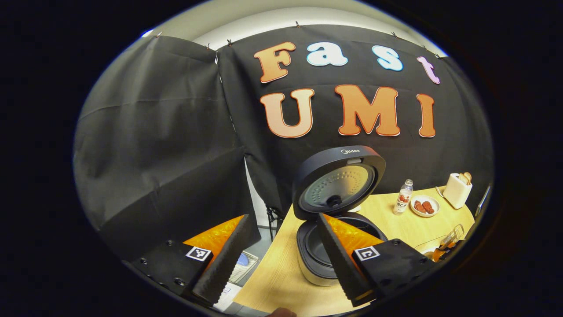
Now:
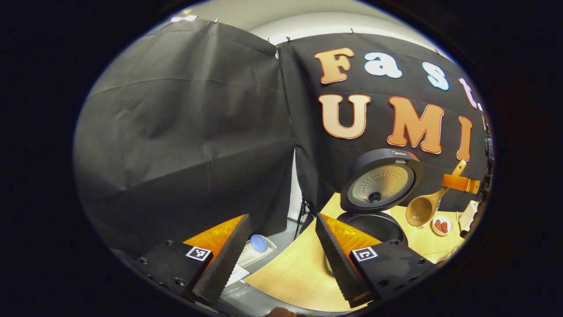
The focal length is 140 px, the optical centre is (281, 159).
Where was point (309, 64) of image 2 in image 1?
[249, 65]
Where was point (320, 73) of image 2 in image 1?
[260, 73]
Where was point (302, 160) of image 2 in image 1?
[255, 168]
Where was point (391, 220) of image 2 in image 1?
[362, 220]
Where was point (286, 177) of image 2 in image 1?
[242, 187]
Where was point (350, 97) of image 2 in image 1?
[292, 93]
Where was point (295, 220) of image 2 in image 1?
[267, 227]
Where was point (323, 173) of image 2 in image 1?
[279, 176]
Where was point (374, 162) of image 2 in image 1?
[323, 167]
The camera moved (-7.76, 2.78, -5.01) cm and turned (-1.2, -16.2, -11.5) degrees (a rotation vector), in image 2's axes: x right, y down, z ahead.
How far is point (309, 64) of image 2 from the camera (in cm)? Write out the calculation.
Match in image 1: (249, 65)
Lens distortion: too large to triangulate
Depth: about 81.3 cm
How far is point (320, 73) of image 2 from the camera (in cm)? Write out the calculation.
Match in image 1: (260, 73)
Lens distortion: too large to triangulate
Depth: about 78.7 cm
